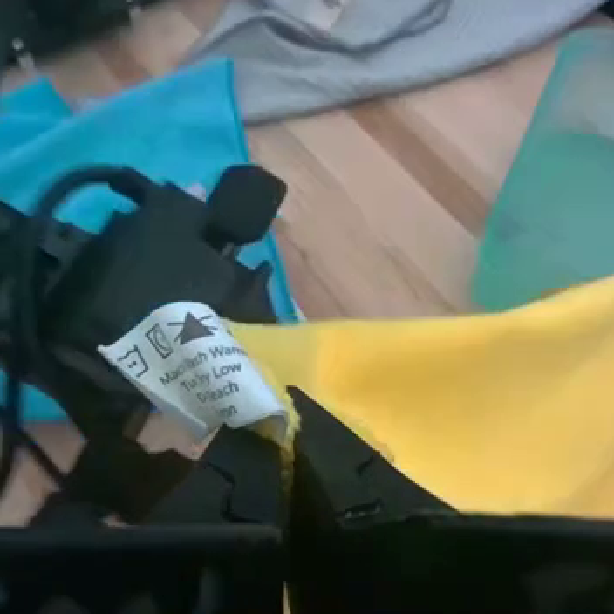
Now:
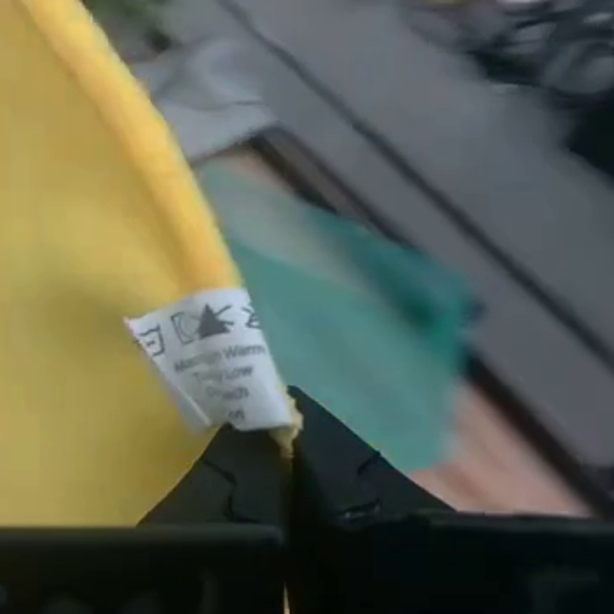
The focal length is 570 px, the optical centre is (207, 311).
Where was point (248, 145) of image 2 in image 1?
[604, 13]
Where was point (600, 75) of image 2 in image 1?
out of view
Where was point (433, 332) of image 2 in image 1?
out of view
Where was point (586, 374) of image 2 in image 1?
out of view
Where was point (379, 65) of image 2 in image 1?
out of view
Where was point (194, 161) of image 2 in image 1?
[532, 47]
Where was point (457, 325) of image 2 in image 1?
out of view
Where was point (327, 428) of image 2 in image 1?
on the gripper
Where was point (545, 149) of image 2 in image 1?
out of view
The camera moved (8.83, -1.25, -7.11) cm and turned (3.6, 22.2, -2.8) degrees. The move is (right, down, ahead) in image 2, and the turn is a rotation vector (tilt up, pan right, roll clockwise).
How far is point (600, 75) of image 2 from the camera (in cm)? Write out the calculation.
Same point in image 1: out of view, so can't triangulate
Estimated depth ~ 253.0 cm
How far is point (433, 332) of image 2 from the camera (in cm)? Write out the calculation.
Same point in image 1: out of view, so can't triangulate
Estimated depth ~ 50.9 cm
